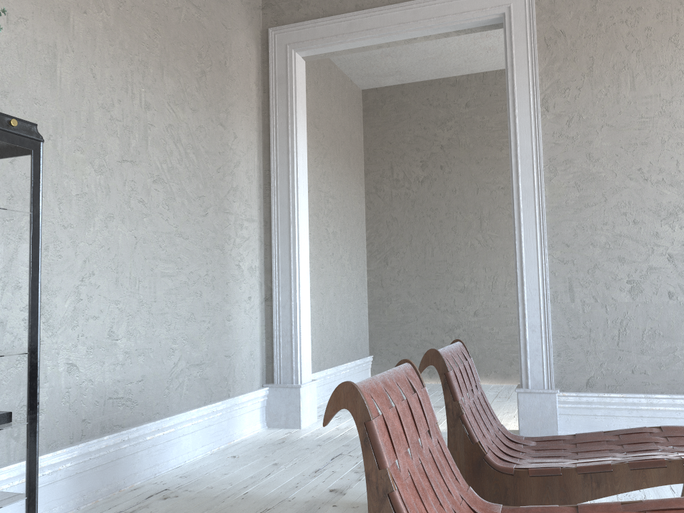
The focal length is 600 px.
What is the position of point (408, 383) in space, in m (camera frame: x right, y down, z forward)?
(0.18, 0.35, 1.62)

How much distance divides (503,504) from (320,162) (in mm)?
4056

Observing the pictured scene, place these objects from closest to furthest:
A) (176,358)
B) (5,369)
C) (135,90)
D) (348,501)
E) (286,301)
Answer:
(5,369) < (348,501) < (135,90) < (176,358) < (286,301)

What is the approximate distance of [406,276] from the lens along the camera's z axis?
6.49 meters

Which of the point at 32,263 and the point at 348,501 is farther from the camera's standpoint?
the point at 348,501

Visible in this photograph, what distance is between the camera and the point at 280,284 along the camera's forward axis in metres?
4.39

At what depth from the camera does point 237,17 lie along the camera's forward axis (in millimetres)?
4287

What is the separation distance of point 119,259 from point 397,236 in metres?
3.91

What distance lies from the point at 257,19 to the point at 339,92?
5.55ft

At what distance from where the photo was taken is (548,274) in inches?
147

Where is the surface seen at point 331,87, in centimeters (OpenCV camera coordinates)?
(-11, -168, 593)

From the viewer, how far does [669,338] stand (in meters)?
3.47

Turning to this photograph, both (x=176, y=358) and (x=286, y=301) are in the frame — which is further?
(x=286, y=301)

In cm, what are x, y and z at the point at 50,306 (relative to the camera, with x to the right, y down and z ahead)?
(-127, 22, 266)

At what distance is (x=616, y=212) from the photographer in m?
3.62

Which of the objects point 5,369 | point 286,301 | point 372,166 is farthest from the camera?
point 372,166

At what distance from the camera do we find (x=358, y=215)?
21.4 feet

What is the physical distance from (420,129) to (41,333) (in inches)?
189

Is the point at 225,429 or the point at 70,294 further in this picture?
the point at 225,429

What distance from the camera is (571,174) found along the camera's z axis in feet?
12.2

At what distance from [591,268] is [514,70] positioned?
138 centimetres

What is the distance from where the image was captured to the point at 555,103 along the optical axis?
12.4ft

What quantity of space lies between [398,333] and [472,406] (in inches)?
170
